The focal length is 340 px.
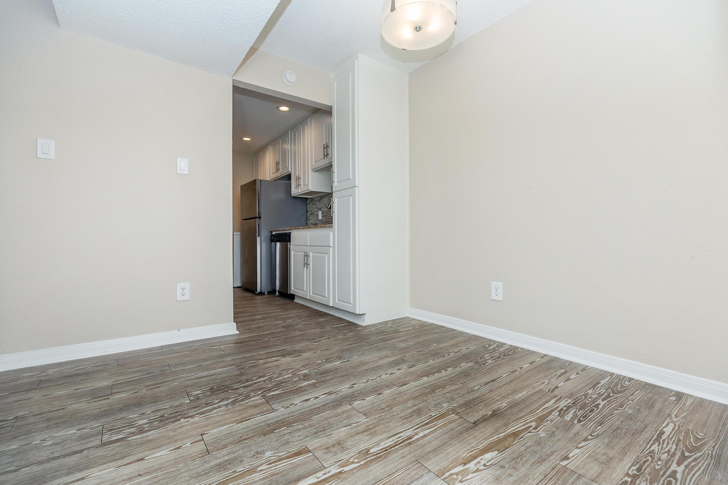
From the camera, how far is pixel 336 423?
1.30m

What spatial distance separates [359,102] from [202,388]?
230cm

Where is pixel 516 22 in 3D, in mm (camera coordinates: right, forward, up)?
(1005, 2242, 1456)

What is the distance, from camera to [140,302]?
2.22 meters

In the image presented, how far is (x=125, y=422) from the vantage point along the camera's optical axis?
1.31 metres

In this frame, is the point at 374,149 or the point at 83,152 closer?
the point at 83,152

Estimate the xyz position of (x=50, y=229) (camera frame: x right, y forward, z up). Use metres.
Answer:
(-1.81, 1.96, 0.07)

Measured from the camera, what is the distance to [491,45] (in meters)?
2.38

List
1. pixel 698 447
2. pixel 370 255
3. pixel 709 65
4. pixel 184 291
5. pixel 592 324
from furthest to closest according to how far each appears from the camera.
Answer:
pixel 370 255
pixel 184 291
pixel 592 324
pixel 709 65
pixel 698 447

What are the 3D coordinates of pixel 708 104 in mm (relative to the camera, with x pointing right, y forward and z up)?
(1538, 1518, 619)

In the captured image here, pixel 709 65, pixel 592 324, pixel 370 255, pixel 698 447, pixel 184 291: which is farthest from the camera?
pixel 370 255

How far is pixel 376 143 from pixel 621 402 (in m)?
2.31

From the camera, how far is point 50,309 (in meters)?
1.95

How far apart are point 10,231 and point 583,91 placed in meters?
3.27

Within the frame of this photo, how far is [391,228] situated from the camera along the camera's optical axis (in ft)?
9.73

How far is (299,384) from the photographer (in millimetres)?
1647

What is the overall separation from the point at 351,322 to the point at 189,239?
1.42m

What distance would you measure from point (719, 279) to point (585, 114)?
1.03 meters

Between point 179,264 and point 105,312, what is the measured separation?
19.8 inches

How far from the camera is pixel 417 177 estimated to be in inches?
117

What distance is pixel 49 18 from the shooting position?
1941mm

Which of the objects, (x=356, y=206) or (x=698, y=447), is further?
(x=356, y=206)

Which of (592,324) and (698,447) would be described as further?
(592,324)
